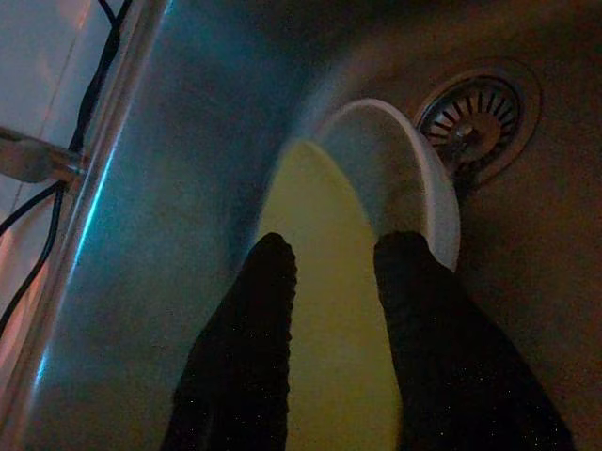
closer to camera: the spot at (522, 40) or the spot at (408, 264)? the spot at (408, 264)
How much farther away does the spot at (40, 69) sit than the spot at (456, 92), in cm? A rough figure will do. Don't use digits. six centimetres
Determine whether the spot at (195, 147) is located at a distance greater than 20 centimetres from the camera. yes
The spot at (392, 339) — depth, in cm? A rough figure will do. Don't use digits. seven centimetres
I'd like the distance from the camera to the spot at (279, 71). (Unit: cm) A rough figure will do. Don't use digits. thirty-four centimetres
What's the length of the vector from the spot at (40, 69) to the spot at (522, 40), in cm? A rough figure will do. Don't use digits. forty-one centimetres
